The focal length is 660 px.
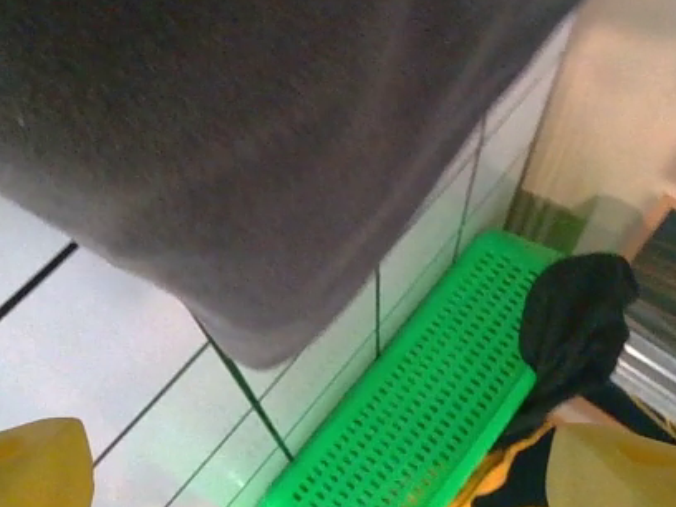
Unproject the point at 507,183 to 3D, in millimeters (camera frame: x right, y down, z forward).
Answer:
(134, -56, 523)

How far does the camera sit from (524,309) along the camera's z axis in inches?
18.26

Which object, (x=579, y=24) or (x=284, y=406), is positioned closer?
(x=284, y=406)

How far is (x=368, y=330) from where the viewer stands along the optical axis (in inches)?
17.27

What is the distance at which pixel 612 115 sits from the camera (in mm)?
474

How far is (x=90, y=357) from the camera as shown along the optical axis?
0.605 feet

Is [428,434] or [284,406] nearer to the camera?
[284,406]

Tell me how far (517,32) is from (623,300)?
0.34 metres

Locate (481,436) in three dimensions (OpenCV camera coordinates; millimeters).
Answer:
(94, 120, 443)

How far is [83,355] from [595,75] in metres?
0.40

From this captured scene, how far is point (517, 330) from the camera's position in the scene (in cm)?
48.4

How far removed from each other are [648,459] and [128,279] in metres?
0.14

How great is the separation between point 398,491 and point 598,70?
313mm

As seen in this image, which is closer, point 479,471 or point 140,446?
point 140,446

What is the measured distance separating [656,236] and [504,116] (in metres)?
0.23

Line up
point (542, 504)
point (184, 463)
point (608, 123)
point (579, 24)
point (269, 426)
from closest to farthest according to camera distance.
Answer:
point (184, 463) → point (269, 426) → point (579, 24) → point (608, 123) → point (542, 504)

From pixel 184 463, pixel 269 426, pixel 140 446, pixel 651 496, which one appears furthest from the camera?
pixel 269 426

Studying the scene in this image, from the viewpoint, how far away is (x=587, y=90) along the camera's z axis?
468 mm

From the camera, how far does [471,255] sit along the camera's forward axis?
52.9 centimetres

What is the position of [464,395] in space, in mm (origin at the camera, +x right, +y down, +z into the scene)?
(88, 98, 466)

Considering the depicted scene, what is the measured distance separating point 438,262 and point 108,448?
12.33 inches

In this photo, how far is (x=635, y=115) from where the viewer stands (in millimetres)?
460

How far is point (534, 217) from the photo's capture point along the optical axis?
635mm
